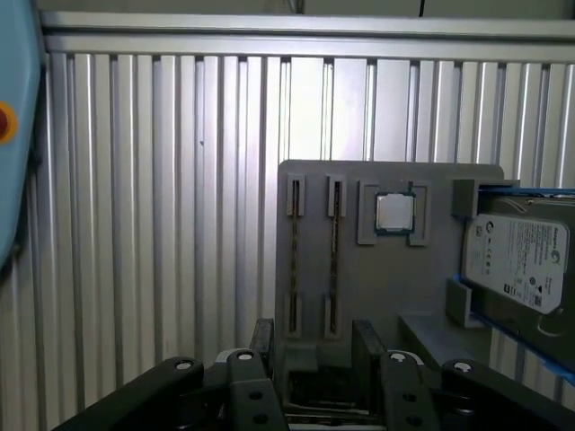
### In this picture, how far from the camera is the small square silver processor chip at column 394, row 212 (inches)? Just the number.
12.3

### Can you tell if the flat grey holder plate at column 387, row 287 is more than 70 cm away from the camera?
No

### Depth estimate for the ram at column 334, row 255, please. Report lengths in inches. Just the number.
12.8

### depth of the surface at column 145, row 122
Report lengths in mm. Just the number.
329

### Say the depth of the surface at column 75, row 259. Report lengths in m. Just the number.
0.345

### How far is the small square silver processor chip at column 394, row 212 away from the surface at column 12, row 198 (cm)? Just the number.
33.6

